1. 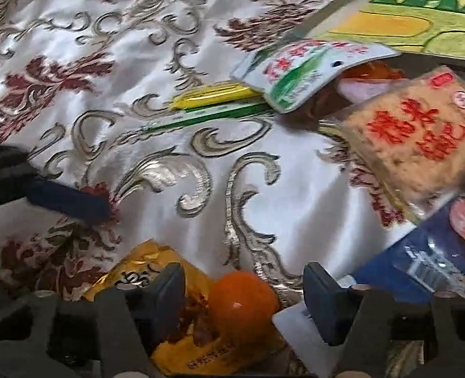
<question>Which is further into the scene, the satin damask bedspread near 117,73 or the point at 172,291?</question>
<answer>The satin damask bedspread near 117,73 is the farther one.</answer>
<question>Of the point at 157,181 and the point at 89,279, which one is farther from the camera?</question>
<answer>It's the point at 157,181.</answer>
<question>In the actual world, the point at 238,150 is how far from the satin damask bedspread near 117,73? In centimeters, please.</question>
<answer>That's roughly 20.8 cm.</answer>
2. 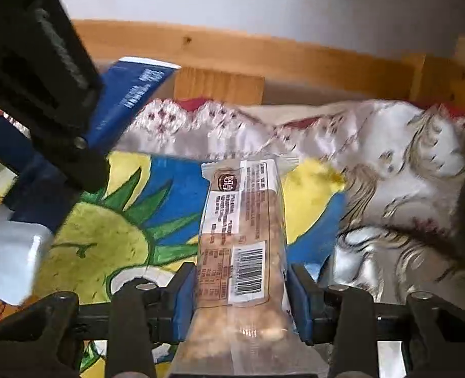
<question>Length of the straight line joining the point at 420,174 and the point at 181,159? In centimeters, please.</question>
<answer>Estimated: 21.1 cm.</answer>
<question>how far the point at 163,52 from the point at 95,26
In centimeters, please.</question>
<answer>They're about 10.4 cm apart.</answer>
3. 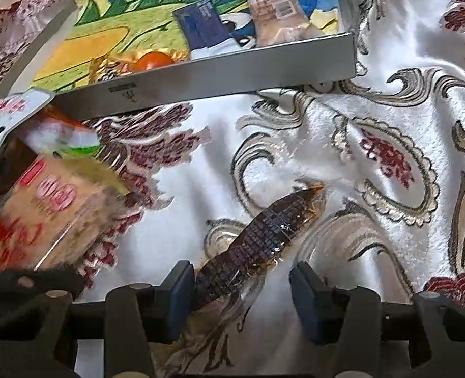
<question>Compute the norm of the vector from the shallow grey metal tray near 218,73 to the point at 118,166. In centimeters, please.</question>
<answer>That's roughly 9.1 cm.</answer>
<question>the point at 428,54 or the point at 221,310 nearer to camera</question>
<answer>Looks like the point at 221,310.</answer>
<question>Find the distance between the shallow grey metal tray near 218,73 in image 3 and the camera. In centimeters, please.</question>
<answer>Depth: 24.7 cm.</answer>
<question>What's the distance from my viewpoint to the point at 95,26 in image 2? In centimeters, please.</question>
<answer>The camera is 45.9 cm from the point at 95,26 in image 2.</answer>
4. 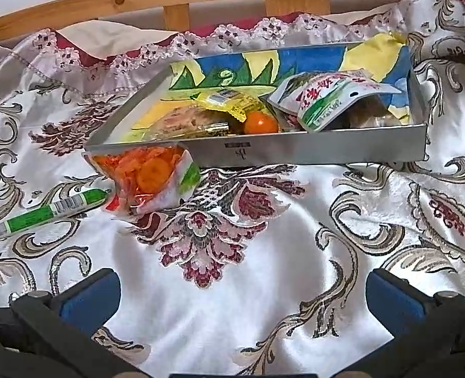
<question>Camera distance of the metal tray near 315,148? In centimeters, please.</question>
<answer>Somewhere near 31.4 cm.</answer>
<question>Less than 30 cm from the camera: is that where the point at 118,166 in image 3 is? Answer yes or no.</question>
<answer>Yes.</answer>
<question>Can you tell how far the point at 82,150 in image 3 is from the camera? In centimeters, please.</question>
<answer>It's roughly 26.3 cm from the lens.</answer>
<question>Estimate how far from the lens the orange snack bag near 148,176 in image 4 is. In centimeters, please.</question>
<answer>That's 28.6 cm.</answer>
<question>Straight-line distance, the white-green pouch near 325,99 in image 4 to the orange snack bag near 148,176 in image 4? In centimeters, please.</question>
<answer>I'd say 16.2 cm.</answer>
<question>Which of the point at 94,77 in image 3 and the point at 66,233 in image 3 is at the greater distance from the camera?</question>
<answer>Probably the point at 94,77 in image 3.</answer>
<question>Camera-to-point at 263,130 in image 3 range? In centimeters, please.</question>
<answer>Maybe 22.9 cm.</answer>
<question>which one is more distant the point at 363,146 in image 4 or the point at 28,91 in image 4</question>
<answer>The point at 28,91 in image 4 is farther.</answer>
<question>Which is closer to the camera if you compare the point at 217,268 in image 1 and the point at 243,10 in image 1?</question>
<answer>The point at 217,268 in image 1, I think.</answer>
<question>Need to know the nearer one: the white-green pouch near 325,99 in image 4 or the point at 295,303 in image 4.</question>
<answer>The point at 295,303 in image 4, it seems.</answer>
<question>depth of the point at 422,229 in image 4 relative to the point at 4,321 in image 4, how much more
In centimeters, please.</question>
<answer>Approximately 16.5 cm.</answer>
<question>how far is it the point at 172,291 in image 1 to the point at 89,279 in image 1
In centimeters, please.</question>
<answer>Looks like 10.2 cm.</answer>
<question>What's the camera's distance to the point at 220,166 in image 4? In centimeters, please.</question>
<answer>It's about 35.4 cm away.</answer>
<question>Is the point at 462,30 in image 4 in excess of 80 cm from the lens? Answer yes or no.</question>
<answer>No.</answer>
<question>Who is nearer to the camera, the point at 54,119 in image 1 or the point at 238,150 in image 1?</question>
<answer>The point at 238,150 in image 1 is closer to the camera.</answer>
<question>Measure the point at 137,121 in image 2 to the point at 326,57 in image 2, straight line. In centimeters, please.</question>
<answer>I get 25.6 cm.</answer>
